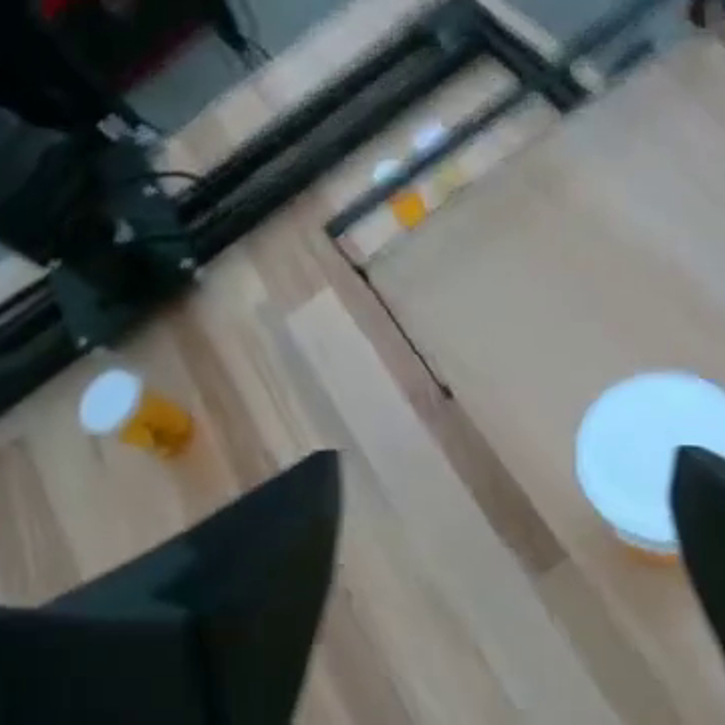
Q1. If the small bottle at (403,202) should be pushed away from the white cap at (111,395), do the fingers go on its left or right side in the camera image?
A1. left

Q2. Does moving the white cap at (111,395) rightward, as the camera sees it, eat into the gap between it and the small bottle at (403,202)?
A2. yes

